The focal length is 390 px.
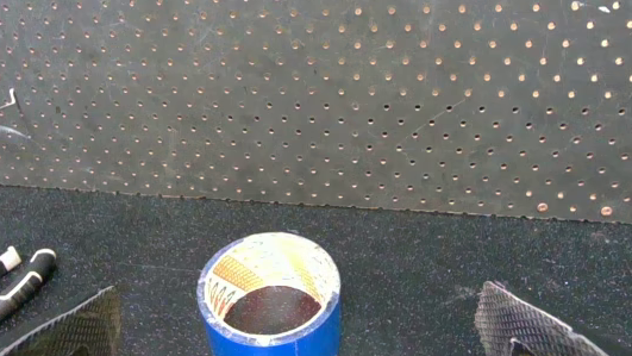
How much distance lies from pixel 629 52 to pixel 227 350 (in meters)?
0.34

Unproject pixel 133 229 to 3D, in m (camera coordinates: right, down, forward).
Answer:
(-0.176, 0.050, 0.370)

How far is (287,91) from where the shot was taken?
341mm

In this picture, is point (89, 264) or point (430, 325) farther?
point (89, 264)

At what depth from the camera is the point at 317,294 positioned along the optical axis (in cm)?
28.6

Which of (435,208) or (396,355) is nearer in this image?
(396,355)

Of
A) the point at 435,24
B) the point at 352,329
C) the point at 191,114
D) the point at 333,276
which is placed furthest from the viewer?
the point at 191,114

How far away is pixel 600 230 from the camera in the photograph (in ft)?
1.14

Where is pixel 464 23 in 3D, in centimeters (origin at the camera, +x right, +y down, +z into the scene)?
(11.1, -11.6, 29.3)

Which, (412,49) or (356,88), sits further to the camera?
(356,88)

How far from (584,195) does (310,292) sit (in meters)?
0.25

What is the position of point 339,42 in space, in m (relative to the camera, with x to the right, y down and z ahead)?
(0.019, -0.110, 0.314)

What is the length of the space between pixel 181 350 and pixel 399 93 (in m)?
0.25

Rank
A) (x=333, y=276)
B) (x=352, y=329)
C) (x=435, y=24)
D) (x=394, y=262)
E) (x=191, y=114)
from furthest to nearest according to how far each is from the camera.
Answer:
1. (x=191, y=114)
2. (x=394, y=262)
3. (x=435, y=24)
4. (x=352, y=329)
5. (x=333, y=276)

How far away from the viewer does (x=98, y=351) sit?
0.09 meters

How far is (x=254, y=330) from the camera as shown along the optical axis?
0.893ft

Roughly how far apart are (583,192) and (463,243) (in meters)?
0.11

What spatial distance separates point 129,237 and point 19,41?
0.710 feet

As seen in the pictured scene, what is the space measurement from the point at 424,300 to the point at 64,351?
0.840 feet

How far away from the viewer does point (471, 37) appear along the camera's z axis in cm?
29.7

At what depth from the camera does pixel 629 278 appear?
0.30 m

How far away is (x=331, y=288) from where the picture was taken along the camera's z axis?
0.24m

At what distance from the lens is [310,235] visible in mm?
355
